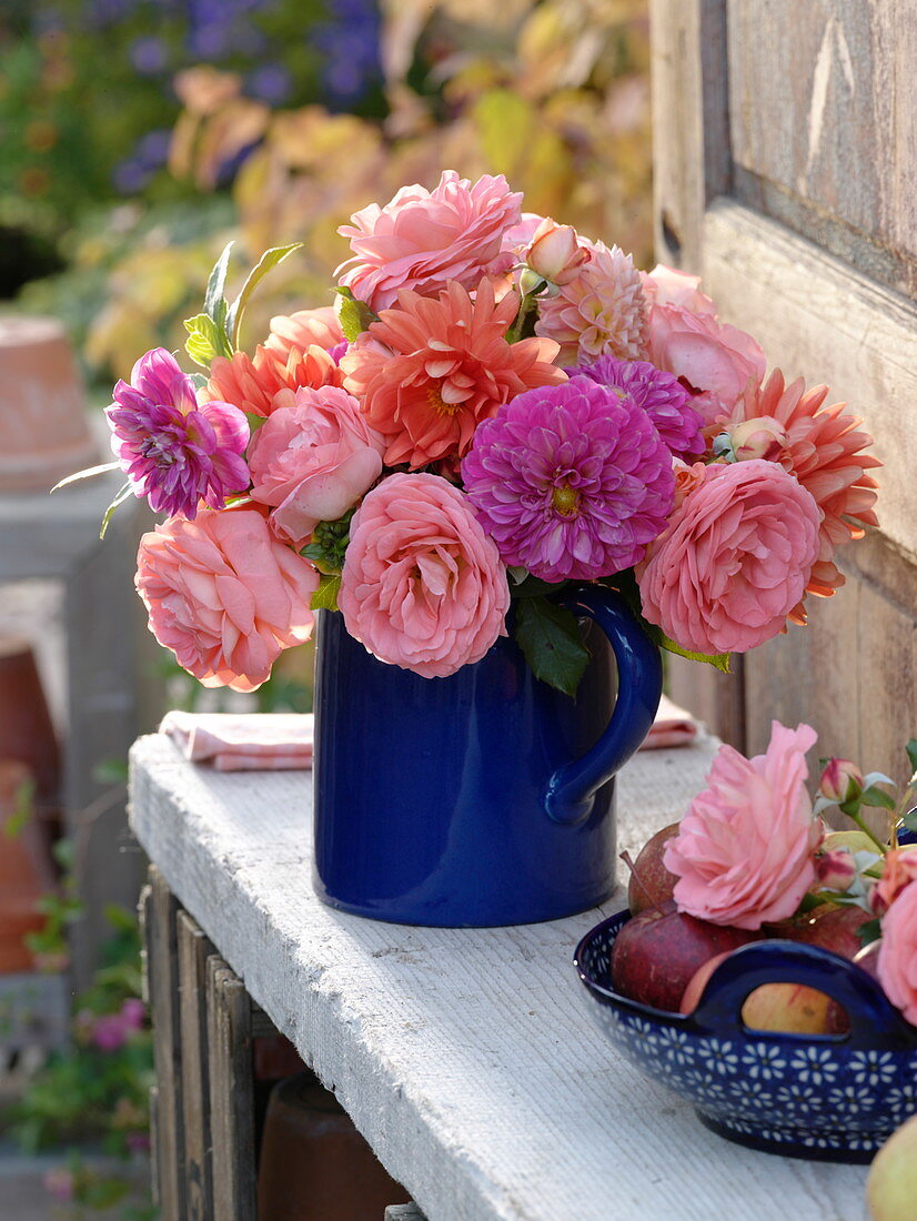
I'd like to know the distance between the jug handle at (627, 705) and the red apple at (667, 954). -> about 0.18 m
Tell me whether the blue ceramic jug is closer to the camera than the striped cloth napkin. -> yep
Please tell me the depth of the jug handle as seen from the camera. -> about 1.21 m
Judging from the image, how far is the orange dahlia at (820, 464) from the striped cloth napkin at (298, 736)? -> about 0.43 m
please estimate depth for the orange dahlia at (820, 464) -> about 1.20 m
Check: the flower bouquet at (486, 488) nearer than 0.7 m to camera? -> nope
